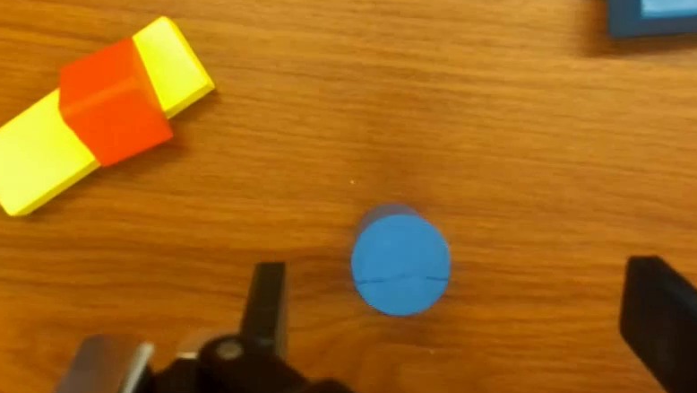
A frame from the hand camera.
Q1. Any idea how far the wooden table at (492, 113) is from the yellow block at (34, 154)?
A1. 6.8 inches

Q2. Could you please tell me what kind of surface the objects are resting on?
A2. They are resting on a brown surface with a visible wood grain.

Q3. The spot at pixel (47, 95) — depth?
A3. 9.5 inches

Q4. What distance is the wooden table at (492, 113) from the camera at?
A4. 9.9 inches

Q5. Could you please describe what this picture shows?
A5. A blue cylinder sits on a wood-grain surface between dark gripper fingers, with a red block on top of a yellow one at the upper left and part of a blue object at the upper right.

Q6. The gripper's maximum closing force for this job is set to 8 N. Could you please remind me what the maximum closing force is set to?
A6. 8 N

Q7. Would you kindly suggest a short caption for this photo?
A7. Colourful blocks beneath a robot gripper

